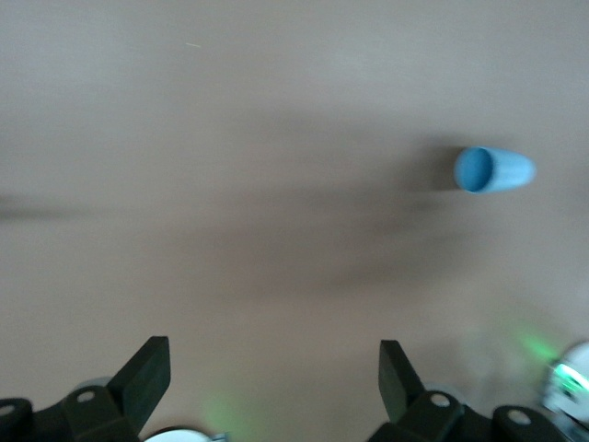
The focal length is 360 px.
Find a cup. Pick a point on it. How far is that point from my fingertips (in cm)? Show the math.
Where the fingertips would meet: at (275, 359), depth ≈ 16.4 cm
Cup: at (483, 169), depth ≈ 62.3 cm
Ahead = object depth - fingertip depth = 62.3 - 16.4 = 45.9 cm
Right of the fingertips ≈ 33.8 cm
Down from the fingertips ≈ -15.9 cm
Total distance = sqrt(ahead^2 + right^2 + down^2) = sqrt(45.9^2 + 33.8^2 + (-15.9)^2) = 59.2 cm
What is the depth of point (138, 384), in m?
0.124
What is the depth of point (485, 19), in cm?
54.7
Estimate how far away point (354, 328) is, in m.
0.687
